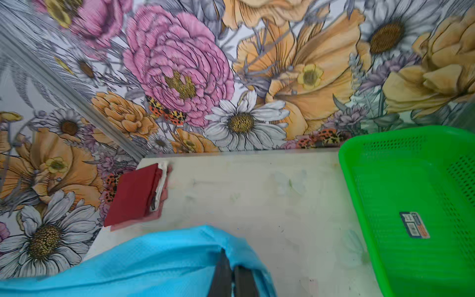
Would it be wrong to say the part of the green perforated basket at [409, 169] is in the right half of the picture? no
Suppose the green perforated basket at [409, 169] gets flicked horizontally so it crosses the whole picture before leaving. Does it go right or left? left
